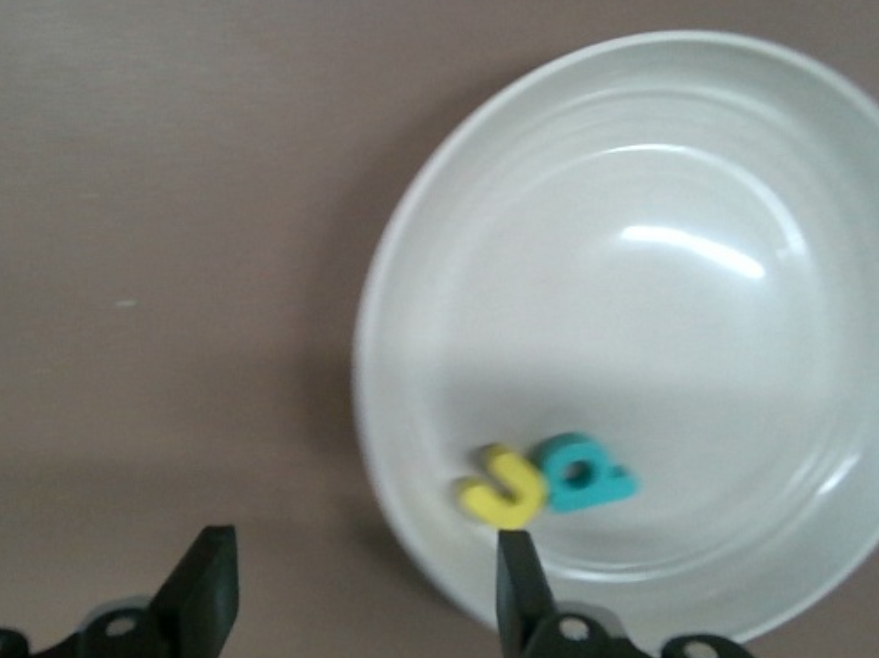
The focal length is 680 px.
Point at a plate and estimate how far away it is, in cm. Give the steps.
Position in the image: (674, 172)
Edge pixels: (614, 617), (709, 33)
Span in the image = sqrt((709 - 614)^2 + (617 - 33)^2) = 592 px
Real span ≈ 19.2 cm
Distance = focal length * real span / span in the image = 680 * 19.2 / 592 = 22.1 cm
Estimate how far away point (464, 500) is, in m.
0.222
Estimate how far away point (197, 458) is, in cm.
21.9
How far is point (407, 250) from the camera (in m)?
0.200
